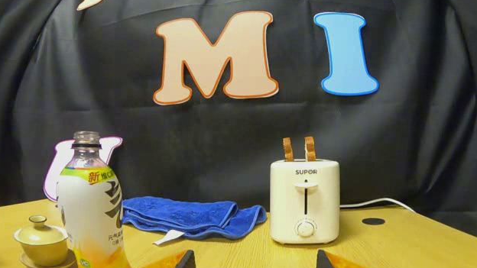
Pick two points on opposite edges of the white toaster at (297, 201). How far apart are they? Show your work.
True span ≈ 12.5 cm
Edge pixels: (270, 201), (339, 201)
Span in the image = 339 - 270 = 69 px
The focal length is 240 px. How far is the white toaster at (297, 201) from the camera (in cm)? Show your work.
Distance from the camera = focal length * true span / span in the image = 240 * 12.5 / 69 = 43.5 cm
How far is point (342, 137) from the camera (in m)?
0.654
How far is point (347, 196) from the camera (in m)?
0.667
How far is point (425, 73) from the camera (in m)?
0.600
